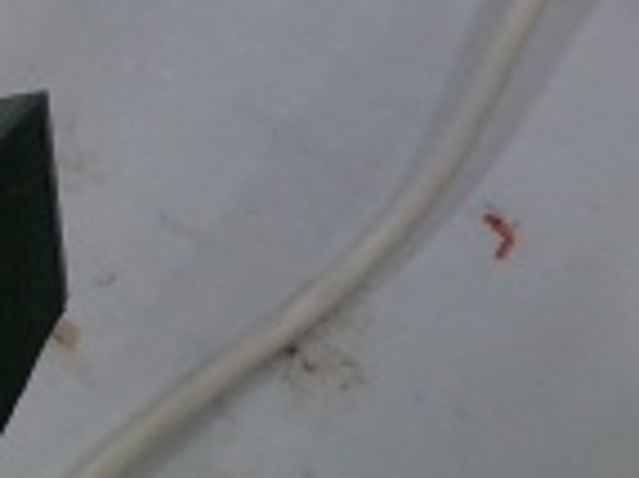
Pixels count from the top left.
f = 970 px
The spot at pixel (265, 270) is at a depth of 234 millimetres.
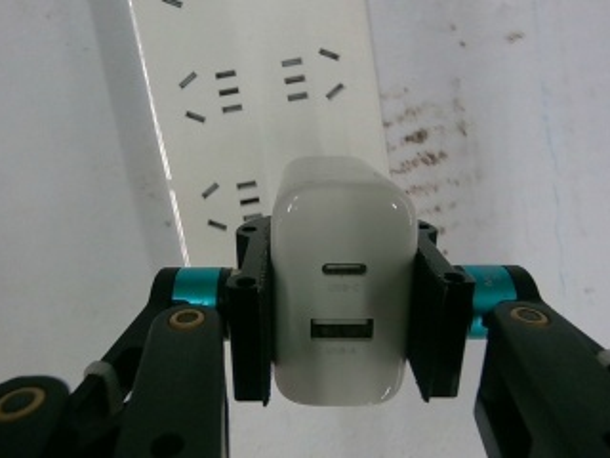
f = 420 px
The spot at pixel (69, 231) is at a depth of 187 millimetres.
